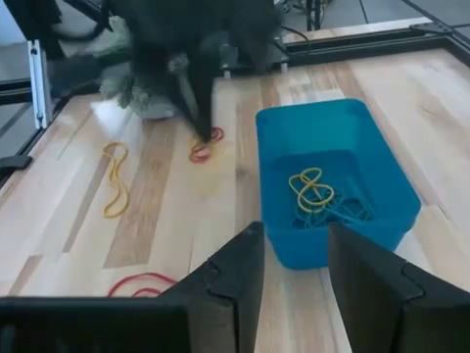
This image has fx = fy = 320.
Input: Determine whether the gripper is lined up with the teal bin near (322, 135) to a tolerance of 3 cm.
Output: no
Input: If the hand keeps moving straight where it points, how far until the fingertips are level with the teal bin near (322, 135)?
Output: It's 29.8 cm.
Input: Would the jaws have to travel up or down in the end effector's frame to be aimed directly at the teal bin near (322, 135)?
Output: Move the gripper down.
